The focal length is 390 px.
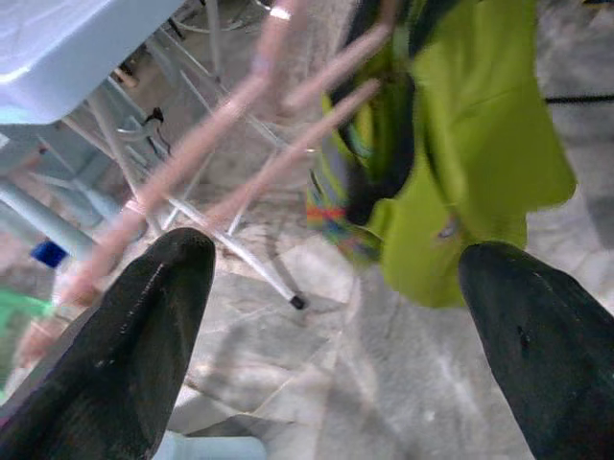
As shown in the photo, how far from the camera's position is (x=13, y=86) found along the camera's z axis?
291 mm

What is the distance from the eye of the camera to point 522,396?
0.244ft

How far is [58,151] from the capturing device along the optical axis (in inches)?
40.92

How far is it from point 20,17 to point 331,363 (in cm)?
77.8

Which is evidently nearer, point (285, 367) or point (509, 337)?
point (509, 337)

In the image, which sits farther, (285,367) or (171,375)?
(285,367)

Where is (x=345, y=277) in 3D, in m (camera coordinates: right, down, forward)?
(0.091, 0.118, 0.969)

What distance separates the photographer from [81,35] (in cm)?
31.6

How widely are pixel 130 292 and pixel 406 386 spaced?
2.686ft

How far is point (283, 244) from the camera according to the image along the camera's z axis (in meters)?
1.09

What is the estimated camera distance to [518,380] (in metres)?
0.07

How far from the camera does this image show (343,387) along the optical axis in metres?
0.82

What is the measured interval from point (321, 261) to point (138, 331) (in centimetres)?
96.4

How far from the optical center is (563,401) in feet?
0.21

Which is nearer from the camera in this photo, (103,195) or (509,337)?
(509,337)

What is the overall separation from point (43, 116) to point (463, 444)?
31.59 inches

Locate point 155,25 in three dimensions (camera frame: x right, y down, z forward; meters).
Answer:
(-0.150, -0.201, 0.371)
